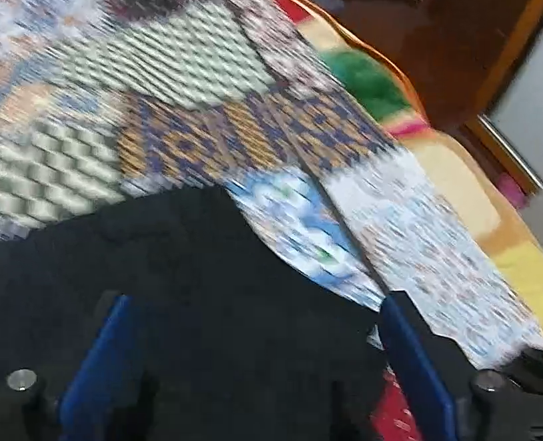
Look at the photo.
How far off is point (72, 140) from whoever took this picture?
12.8 inches.

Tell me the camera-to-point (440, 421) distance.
2.9 inches.

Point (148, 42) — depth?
19.9 inches.

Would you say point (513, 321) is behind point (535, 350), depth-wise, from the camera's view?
Yes.

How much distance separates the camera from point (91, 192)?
12.3 inches.

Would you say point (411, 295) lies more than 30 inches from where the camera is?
No.

